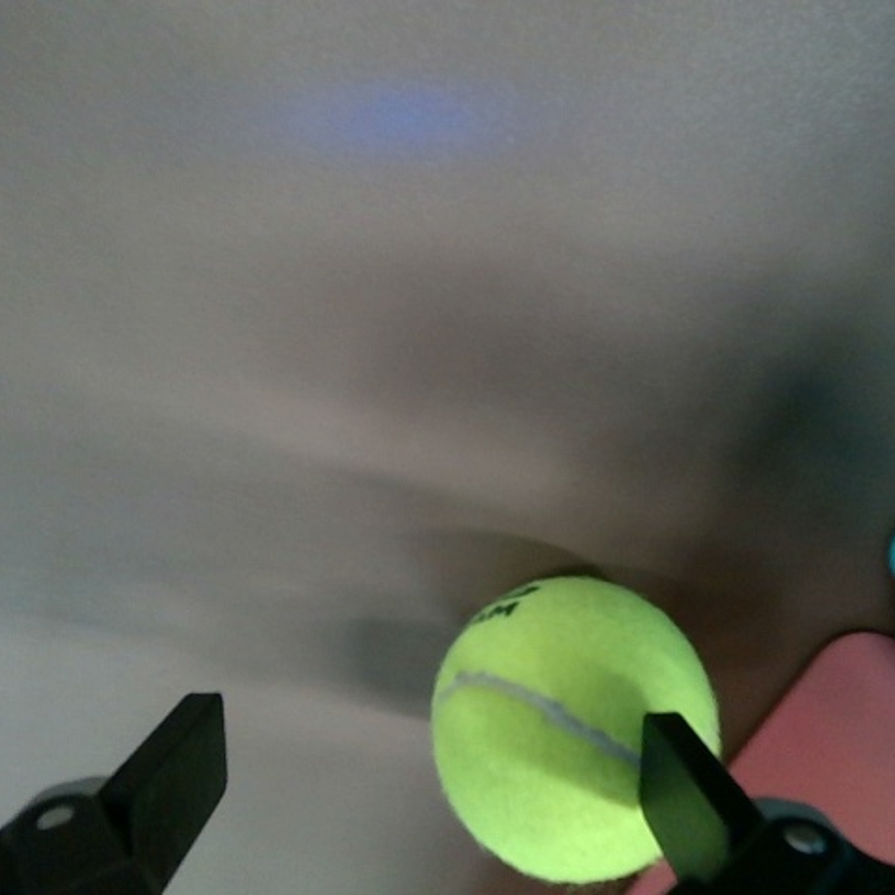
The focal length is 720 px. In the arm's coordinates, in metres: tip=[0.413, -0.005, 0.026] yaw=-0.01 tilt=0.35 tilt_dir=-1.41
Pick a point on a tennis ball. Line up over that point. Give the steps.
Tennis ball: pixel (549, 681)
Spot straight below the gripper: (442, 713)
Gap right in the image ≈ 0.023 m
Gap up in the image ≈ 0.015 m
Image right, in the arm's axes = (cos(yaw), sin(yaw)) = (cos(-0.01), sin(-0.01)) = (1.000, -0.010)
Image up, in the arm's axes = (-sin(yaw), cos(yaw)) = (0.010, 1.000)
Move = gap right × image right + gap up × image up = 0.023 × (1.000, -0.010) + 0.015 × (0.010, 1.000) = (0.023, 0.015) m
Goal = tip + move = (0.413, -0.005) + (0.023, 0.015) = (0.436, 0.010) m
Distance to move = √(0.023² + 0.015²) = 0.027 m
Lined up before the move (within 0.02 m)? 0.027 ≥ 0.02, so no
